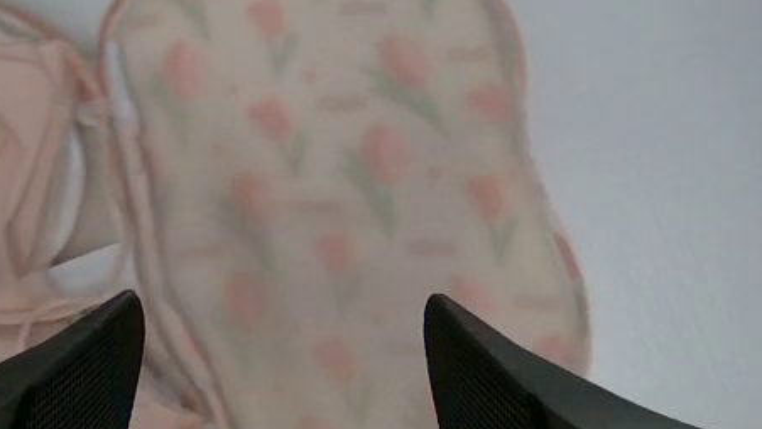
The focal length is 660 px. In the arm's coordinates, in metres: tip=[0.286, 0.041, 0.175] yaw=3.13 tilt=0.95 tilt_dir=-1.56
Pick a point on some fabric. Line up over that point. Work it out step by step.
Fabric: at (313, 65)
Going straight down, the gripper lands at: (294, 292)
Error right in the image ≈ 0.008 m
Error up in the image ≈ 0.109 m
Image right, in the arm's axes = (cos(yaw), sin(yaw)) = (cos(3.13), sin(3.13)) = (-1.000, 0.012)
Image up, in the arm's axes = (-sin(yaw), cos(yaw)) = (-0.012, -1.000)
Move = error right × image right + error up × image up = 0.008 × (-1.000, 0.012) + 0.109 × (-0.012, -1.000) = (-0.009, -0.109) m
Target = tip + move = (0.286, 0.041) + (-0.009, -0.109) = (0.277, -0.068) m
Length of the move = √((-0.009)² + (-0.109)²) = 0.109 m
Lined up before moving (within 0.02 m)? 0.109 ≥ 0.02, so no
